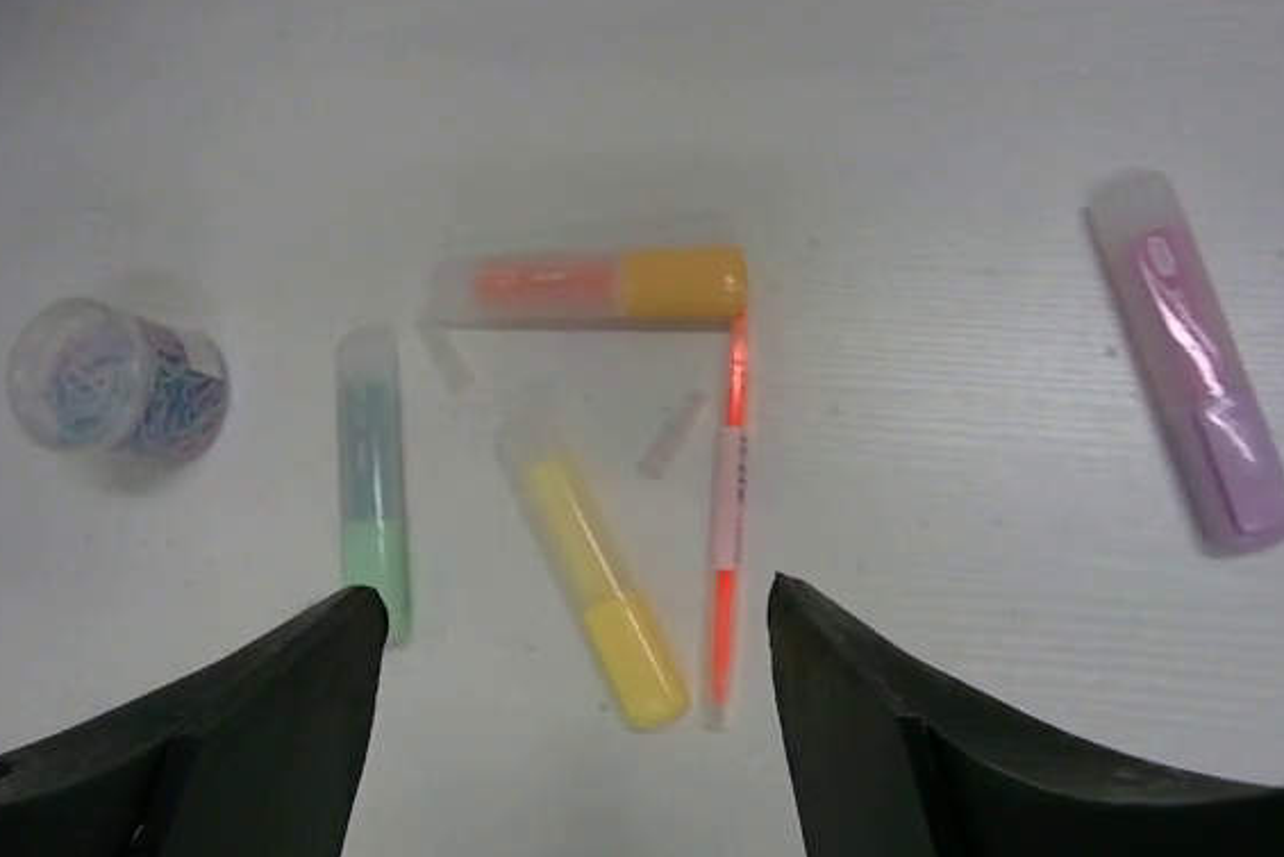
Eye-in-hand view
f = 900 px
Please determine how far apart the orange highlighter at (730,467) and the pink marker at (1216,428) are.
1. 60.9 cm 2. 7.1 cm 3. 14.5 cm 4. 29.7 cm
3.
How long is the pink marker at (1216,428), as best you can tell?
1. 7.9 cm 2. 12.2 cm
2.
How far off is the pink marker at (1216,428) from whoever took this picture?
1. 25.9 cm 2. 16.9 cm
1.
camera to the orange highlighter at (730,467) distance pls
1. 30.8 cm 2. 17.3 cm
1.
